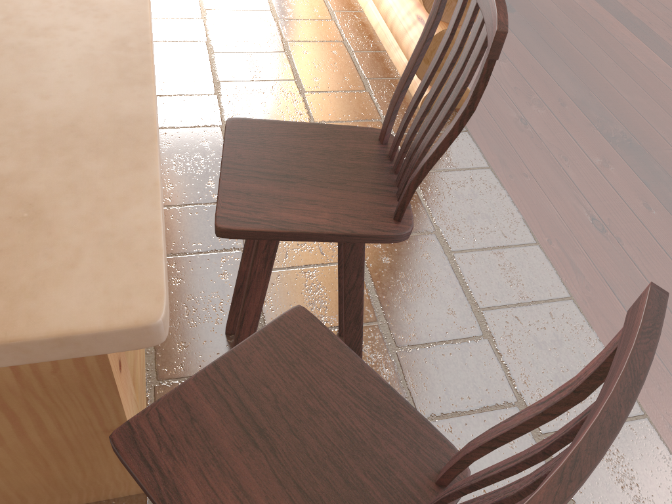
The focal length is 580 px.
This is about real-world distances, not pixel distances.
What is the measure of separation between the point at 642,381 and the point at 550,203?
2400mm

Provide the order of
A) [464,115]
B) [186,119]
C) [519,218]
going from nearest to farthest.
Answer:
[464,115] < [519,218] < [186,119]

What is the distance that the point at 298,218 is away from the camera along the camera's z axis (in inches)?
48.2

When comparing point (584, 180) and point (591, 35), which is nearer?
point (584, 180)

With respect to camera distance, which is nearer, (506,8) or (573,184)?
(506,8)

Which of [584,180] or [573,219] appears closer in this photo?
[573,219]

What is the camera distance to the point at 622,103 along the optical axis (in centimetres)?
345

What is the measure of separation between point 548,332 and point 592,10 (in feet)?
10.5

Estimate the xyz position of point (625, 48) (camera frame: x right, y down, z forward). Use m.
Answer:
(1.97, -1.38, 3.97)

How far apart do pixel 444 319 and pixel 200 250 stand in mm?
974

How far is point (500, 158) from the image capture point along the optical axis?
2.92 meters

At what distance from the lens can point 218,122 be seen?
2.84 m

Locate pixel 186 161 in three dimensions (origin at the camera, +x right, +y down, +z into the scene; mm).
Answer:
(-673, -405, 2611)

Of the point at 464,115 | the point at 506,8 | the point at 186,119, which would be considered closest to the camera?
the point at 506,8

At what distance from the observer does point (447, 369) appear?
6.67 ft

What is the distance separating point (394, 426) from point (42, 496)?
1.08 meters

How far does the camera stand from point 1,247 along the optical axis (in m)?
0.57

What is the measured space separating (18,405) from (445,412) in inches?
49.8

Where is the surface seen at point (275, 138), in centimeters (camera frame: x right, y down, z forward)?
(-14, -27, 140)

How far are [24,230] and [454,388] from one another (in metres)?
1.64

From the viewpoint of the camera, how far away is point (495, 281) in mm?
2346

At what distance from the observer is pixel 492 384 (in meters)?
2.01

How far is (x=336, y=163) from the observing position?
53.8 inches
